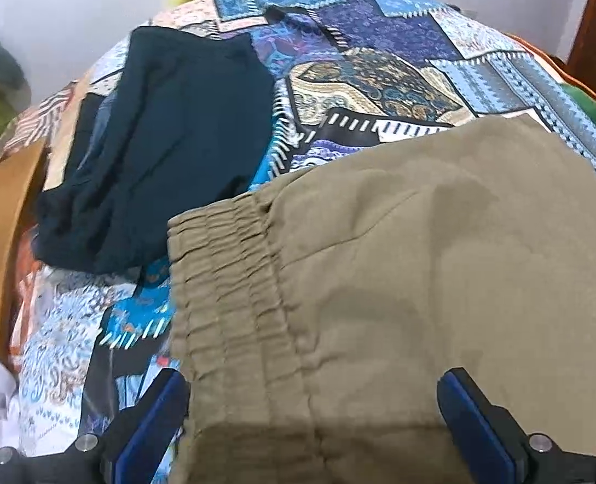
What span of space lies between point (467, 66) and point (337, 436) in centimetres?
52.8

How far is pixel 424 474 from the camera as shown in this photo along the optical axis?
8.1 centimetres

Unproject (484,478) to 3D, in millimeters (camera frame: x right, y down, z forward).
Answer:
(47, 58, 59)

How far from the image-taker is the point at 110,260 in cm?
27.8

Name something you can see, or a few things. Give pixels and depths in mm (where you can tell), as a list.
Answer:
- olive pants [420,302]
- dark teal garment [163,148]: 322 mm
- gathered elastic waistband [229,302]: 138 mm
- patchwork bedspread [399,72]: 340 mm

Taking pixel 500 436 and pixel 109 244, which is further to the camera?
pixel 109 244

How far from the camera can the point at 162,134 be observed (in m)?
0.327

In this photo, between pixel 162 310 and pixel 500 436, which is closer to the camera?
pixel 500 436

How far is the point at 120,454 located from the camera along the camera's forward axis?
2.29 inches

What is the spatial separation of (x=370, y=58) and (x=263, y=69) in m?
0.131

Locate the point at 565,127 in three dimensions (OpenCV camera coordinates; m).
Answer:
(0.338, -0.162, 0.314)

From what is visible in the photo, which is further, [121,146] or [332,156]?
[121,146]

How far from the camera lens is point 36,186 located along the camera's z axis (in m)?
0.467

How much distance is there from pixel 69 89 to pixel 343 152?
83.0 cm

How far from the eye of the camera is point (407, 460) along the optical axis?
0.280ft

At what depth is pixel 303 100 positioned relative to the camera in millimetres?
315

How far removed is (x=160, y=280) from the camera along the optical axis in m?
0.317

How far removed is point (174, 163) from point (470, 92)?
392 mm
